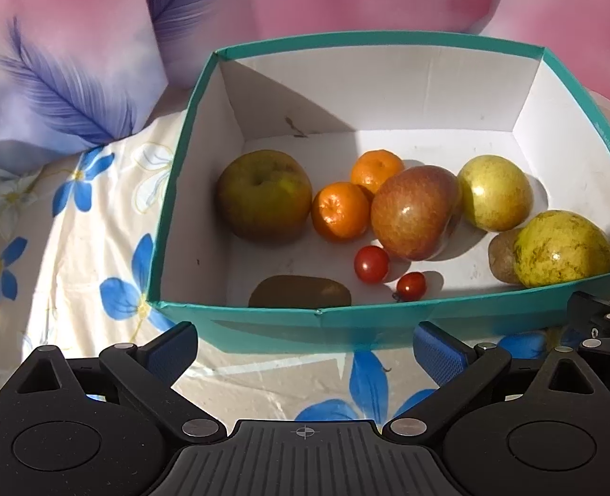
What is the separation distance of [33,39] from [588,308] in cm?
47.7

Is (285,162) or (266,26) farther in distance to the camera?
(266,26)

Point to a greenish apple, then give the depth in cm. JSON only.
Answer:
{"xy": [263, 195], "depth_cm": 22.9}

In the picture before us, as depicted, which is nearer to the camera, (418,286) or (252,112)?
(418,286)

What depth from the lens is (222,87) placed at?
262mm

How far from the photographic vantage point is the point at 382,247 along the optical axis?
260 millimetres

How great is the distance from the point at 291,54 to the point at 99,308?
264 mm

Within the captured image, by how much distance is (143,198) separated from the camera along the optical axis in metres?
0.31

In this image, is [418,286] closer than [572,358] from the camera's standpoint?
No

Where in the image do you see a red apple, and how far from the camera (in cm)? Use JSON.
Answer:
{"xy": [414, 210], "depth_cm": 20.8}

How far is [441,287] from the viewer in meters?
0.24

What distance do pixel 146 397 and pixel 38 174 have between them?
439 mm

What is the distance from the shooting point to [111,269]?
28.1 centimetres

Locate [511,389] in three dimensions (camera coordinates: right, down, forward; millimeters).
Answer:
(58, 40, 82)

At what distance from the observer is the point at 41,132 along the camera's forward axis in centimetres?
31.2

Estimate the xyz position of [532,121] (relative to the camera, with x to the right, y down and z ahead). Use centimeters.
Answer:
(21.2, -11.6, 26.3)

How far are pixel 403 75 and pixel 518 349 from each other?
0.23m

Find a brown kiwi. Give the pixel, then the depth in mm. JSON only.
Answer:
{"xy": [300, 290], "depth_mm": 217}

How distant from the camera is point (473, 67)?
0.803 feet

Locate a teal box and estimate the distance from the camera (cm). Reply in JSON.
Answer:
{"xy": [402, 323], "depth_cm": 15.7}

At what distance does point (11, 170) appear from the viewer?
330 mm
